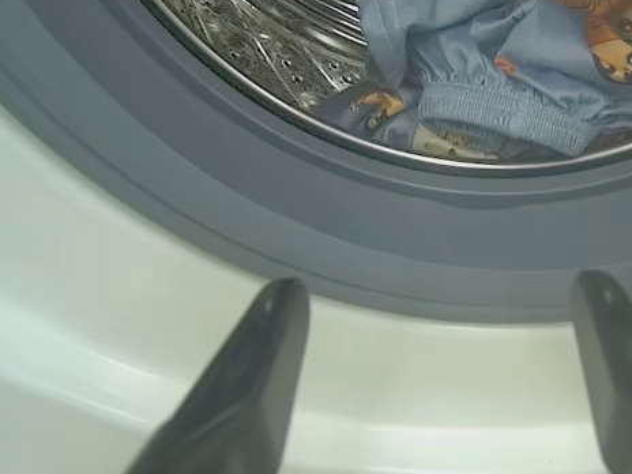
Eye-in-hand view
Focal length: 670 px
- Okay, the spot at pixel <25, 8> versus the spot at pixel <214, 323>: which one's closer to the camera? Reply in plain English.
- That's the spot at pixel <25, 8>.
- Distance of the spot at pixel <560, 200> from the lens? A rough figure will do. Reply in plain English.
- Its depth is about 23 centimeters.
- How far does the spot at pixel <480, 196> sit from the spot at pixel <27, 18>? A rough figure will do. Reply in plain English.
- 15 centimeters
